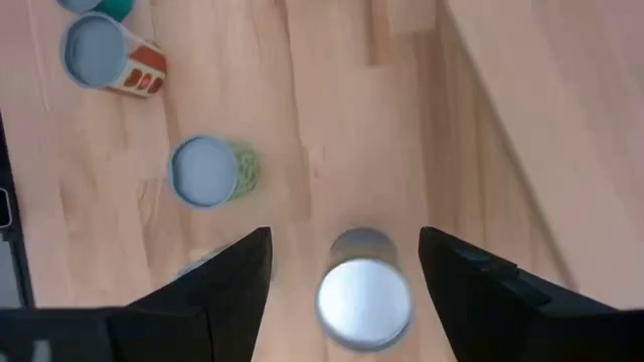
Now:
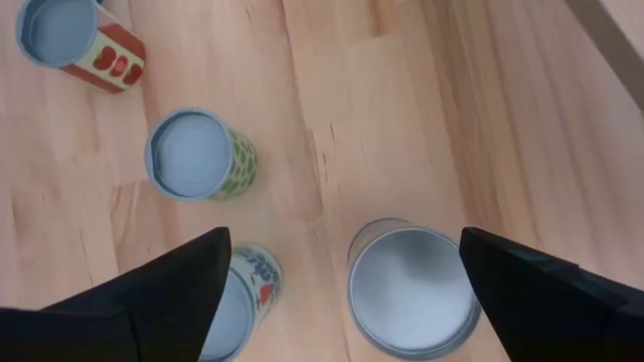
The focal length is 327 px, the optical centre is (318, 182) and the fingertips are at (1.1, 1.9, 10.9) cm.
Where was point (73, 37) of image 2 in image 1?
[107, 62]
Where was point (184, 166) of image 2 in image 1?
[198, 181]
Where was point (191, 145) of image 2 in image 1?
[204, 164]
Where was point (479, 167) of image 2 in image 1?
[446, 187]
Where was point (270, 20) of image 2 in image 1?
[276, 48]
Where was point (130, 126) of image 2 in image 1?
[153, 126]
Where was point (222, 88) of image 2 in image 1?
[232, 104]
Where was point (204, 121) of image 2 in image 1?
[215, 147]
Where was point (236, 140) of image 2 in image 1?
[241, 160]
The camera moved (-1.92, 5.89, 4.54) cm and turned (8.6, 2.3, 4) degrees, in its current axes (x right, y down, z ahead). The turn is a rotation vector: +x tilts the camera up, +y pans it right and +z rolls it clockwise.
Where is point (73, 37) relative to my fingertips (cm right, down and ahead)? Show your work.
Match in image 1: (107, 62)
Lens distortion: small
Without the rotation = (107, 62) rotated by (-8.6, -2.3, -4) degrees = (91, 128)
Parallax in y = 128 - 37 = 91 px
Pixels from centre = 128 - 182 = -54 px
Depth = (focal length * move down - pixels from centre * move ahead) / parallax = (327 * 5.89 - (-54) * 4.54) / 91 = (1926.03 - (-245.16)) / 91 = 2171.19 / 91 = 23.9 cm
Right of the camera ≈ -18.1 cm
Down from the camera ≈ -10.8 cm
From the fingertips = (right, down, depth) - fingertips = (-18.1, -10.8, 23.9) - (1.1, 1.9, 10.9) = (-19.2, -12.7, 13.0) cm
If I closed now, would that point be between the fingertips? no
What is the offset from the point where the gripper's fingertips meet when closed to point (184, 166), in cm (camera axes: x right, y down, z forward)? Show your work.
Match in image 1: (198, 181)
Lens distortion: small
Without the rotation = (198, 181) rotated by (-8.6, -2.3, -4) degrees = (183, 240)
Parallax in y = 240 - 166 = 74 px
Pixels from centre = 240 - 182 = 58 px
Depth = (focal length * move down - pixels from centre * move ahead) / parallax = (327 * 5.89 - 58 * 4.54) / 74 = (1926.03 - 263.32) / 74 = 1662.71 / 74 = 22.5 cm
Right of the camera = (x - centre x) * depth / focal length = (184 - 318) * 22.5 / 327 = -9.2 cm
Down from the camera = (y - centre y) * depth / focal length = (166 - 182) * 22.5 / 327 = -1.1 cm
From the fingertips = (right, down, depth) - fingertips = (-9.2, -1.1, 22.5) - (1.1, 1.9, 10.9) = (-10.3, -3.0, 11.6) cm
If I closed now, would that point be between the fingertips? no
